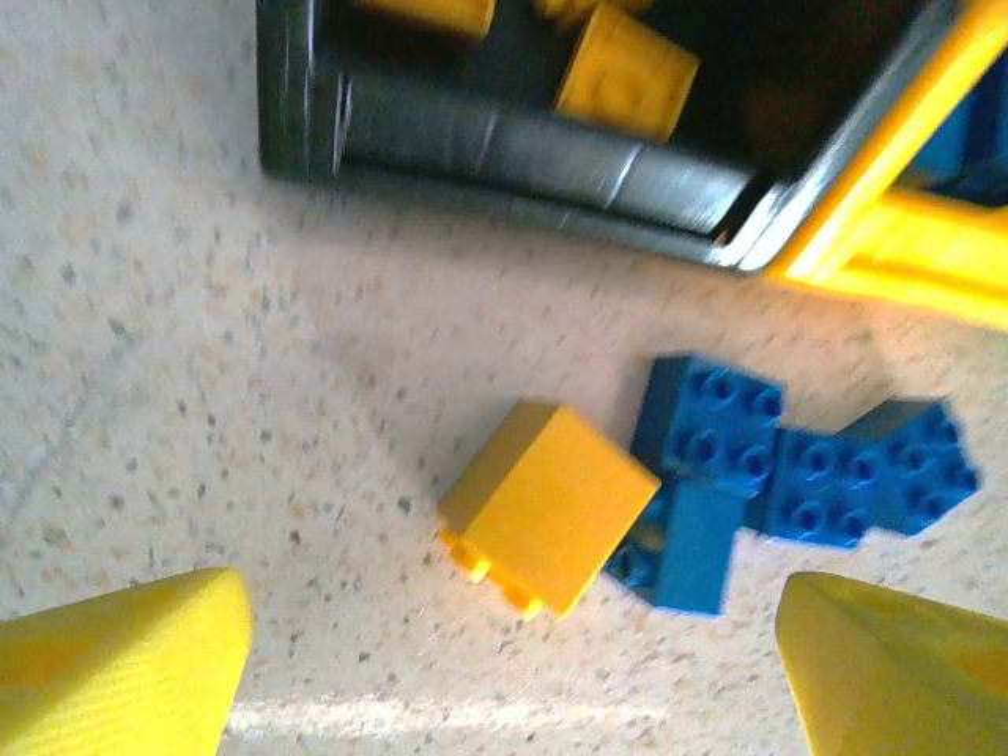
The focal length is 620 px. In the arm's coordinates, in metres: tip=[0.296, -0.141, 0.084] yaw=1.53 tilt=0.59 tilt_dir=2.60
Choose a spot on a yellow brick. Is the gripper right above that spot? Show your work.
Yellow brick: at (547, 507)
Spot straight below the gripper: (450, 537)
Gap right in the image ≈ 0.021 m
Gap up in the image ≈ 0.007 m
Image right, in the arm's axes = (cos(yaw), sin(yaw)) = (cos(1.53), sin(1.53)) = (0.041, 0.999)
Image up, in the arm's axes = (-sin(yaw), cos(yaw)) = (-0.999, 0.041)
Move = gap right × image right + gap up × image up = 0.021 × (0.041, 0.999) + 0.007 × (-0.999, 0.041) = (-0.006, 0.021) m
Target = tip + move = (0.296, -0.141) + (-0.006, 0.021) = (0.290, -0.120) m
Length of the move = √((-0.006)² + 0.021²) = 0.022 m
Lined up (within 0.02 m)? 0.022 ≥ 0.02, so no
